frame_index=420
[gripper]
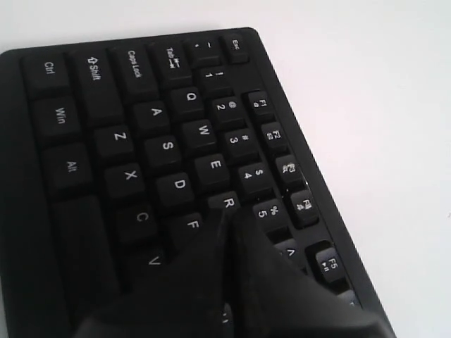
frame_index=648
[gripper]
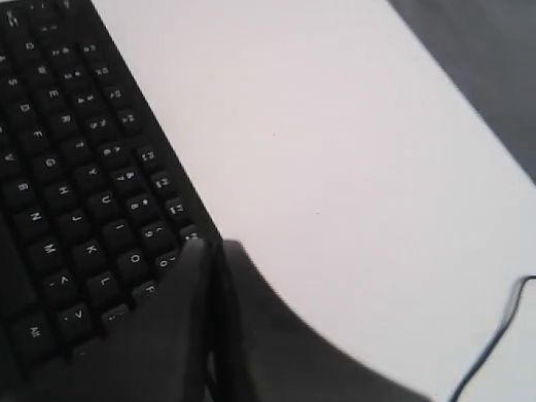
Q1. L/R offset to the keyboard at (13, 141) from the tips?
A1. My estimate is 0.110 m to the left.

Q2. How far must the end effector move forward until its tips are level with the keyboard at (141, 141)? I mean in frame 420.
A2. Around 0.050 m to go.

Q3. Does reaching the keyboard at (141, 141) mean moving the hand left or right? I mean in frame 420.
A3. From what I can see, left.

